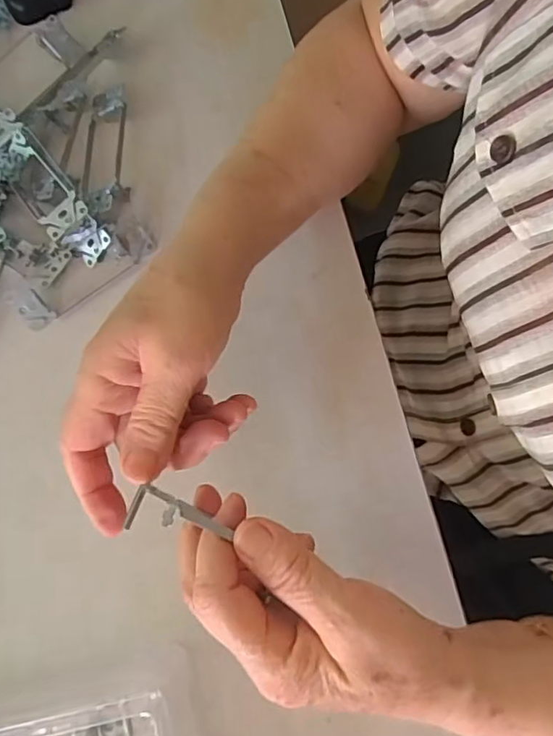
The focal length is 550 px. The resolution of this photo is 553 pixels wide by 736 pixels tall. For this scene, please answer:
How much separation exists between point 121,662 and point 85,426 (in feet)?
0.564

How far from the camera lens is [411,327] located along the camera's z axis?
0.452m

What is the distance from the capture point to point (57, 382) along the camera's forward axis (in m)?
0.384

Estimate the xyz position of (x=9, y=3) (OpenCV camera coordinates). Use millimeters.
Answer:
(-215, -294, 419)

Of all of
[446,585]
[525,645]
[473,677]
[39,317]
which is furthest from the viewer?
[39,317]

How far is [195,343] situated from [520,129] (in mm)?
181

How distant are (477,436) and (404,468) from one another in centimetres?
7.1

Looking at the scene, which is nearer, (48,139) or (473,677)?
(473,677)

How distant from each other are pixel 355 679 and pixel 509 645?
0.357ft

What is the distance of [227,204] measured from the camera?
11.94 inches

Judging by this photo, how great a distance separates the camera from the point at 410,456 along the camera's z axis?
380mm

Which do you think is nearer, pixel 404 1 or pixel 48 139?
pixel 404 1

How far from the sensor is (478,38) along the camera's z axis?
0.918 feet

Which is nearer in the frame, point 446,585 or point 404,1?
point 404,1

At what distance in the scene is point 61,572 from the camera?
366mm

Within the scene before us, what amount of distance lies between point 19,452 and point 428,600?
282 mm

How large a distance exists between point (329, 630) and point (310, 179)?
0.828ft

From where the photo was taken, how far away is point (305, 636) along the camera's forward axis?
255 millimetres

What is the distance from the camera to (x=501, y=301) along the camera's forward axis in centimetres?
27.6

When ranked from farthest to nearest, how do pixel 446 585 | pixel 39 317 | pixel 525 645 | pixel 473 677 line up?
pixel 39 317
pixel 446 585
pixel 525 645
pixel 473 677

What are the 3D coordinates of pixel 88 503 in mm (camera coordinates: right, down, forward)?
(-96, 68, 285)

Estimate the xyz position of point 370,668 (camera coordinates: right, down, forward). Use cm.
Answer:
(4.1, 12.9, 24.8)

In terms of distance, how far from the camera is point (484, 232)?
27.3 cm
